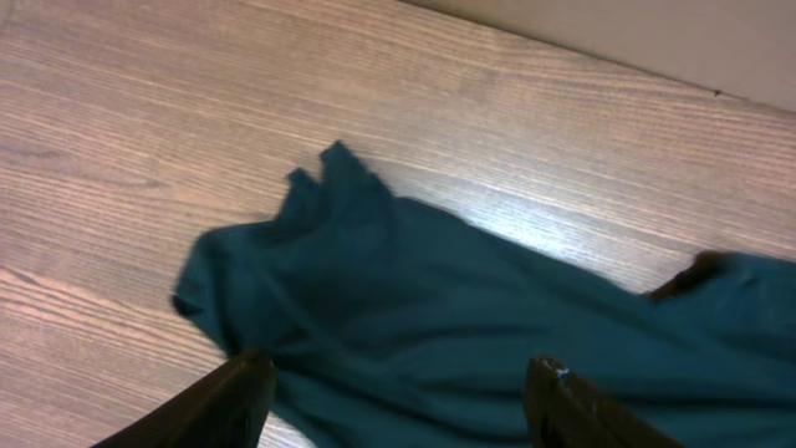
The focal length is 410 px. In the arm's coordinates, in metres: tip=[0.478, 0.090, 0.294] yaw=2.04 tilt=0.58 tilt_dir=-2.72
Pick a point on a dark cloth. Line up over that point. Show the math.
Dark cloth: pixel (399, 309)
Spot straight below the gripper: (387, 296)
Offset right in the picture ≈ 0.012 m
Offset up in the picture ≈ -0.011 m
Picture right, in the arm's axes = (cos(yaw), sin(yaw)) = (cos(2.04), sin(2.04)) = (-0.452, 0.892)
Picture up, in the arm's axes = (-sin(yaw), cos(yaw)) = (-0.892, -0.452)
Move = offset right · picture right + offset up · picture up = 0.012 · (-0.452, 0.892) + (-0.011) · (-0.892, -0.452) = (0.004, 0.016) m
Target = tip + move = (0.478, 0.090) + (0.004, 0.016) = (0.482, 0.106) m
Distance to move = √(0.004² + 0.016²) = 0.016 m
Already lined up (within 0.02 m)? 0.016 < 0.02, so yes
